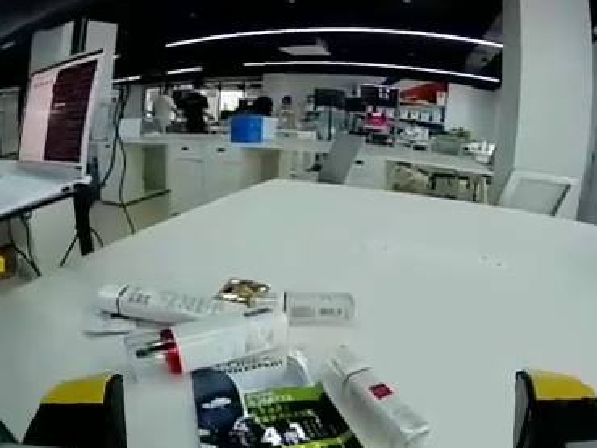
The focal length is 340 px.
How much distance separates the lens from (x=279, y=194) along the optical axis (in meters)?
1.043

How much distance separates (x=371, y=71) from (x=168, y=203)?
3.910 meters

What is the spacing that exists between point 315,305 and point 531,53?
2719 millimetres

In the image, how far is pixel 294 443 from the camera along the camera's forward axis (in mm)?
216

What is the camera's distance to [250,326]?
317 mm

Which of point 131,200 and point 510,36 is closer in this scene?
point 510,36

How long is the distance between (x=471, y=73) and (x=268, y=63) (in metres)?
3.467

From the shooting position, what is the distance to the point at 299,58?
5231 millimetres

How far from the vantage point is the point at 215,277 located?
0.489 metres

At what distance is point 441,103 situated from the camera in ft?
16.724

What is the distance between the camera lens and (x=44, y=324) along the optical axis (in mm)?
325

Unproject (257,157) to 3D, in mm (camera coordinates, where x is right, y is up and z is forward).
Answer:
(-366, 591, 2957)

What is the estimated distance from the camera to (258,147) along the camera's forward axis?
2733 mm

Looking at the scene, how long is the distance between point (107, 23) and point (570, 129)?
558.3 centimetres

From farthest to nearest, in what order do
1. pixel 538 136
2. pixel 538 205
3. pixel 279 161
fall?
pixel 279 161 → pixel 538 136 → pixel 538 205

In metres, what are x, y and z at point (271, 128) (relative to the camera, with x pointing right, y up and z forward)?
(-0.264, 0.930, 3.207)

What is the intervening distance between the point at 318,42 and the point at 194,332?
5779mm

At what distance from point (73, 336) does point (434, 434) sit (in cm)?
38.7

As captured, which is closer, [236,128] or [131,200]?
[236,128]

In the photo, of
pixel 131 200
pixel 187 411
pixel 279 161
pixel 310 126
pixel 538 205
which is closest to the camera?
pixel 187 411

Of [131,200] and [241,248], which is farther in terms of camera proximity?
[131,200]

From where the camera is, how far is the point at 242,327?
0.313m

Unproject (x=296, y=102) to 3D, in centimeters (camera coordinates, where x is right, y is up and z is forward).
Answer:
(-5.7, 204.9, 547.4)
